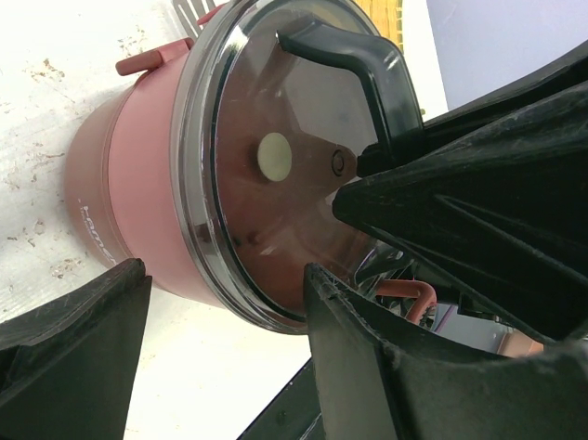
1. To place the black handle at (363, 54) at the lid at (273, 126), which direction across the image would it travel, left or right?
left
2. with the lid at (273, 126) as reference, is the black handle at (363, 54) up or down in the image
up
